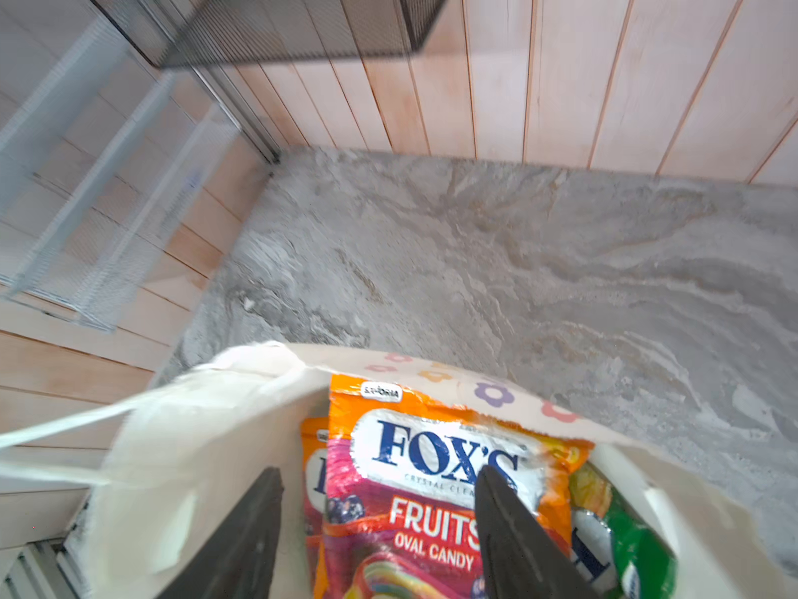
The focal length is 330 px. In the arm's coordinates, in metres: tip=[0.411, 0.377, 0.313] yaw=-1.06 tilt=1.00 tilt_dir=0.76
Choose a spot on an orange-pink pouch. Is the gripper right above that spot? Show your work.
Orange-pink pouch: pixel (403, 524)
Where the gripper would land: (441, 487)
Offset right in the picture ≈ -0.019 m
Offset up in the picture ≈ -0.014 m
Picture right, in the arm's axes = (cos(yaw), sin(yaw)) = (cos(-1.06), sin(-1.06)) = (0.489, -0.872)
Picture up, in the arm's axes = (-sin(yaw), cos(yaw)) = (0.872, 0.489)
Move = offset right * picture right + offset up * picture up = -0.019 * (0.489, -0.872) + (-0.014) * (0.872, 0.489) = (-0.021, 0.010) m
New position = tip + move = (0.411, 0.377) + (-0.021, 0.010) = (0.390, 0.387) m
Length of the move = sqrt((-0.021)^2 + 0.010^2) = 0.023 m
Lined up (within 0.02 m)? 0.023 >= 0.02, so no
